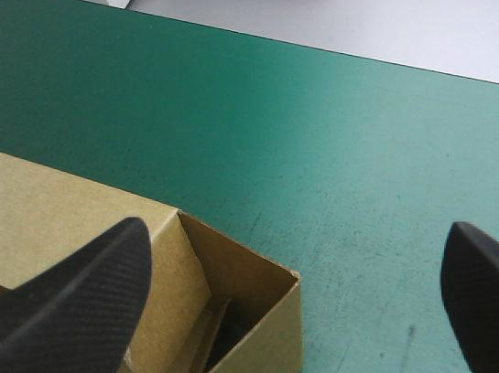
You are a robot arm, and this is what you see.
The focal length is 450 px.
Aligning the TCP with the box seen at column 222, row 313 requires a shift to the left.
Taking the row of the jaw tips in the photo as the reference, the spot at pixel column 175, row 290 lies below it.
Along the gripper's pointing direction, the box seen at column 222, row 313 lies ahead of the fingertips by 9.5 inches.
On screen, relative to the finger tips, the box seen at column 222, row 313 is lower.
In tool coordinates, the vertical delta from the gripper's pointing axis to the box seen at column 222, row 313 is 9.5 inches down.
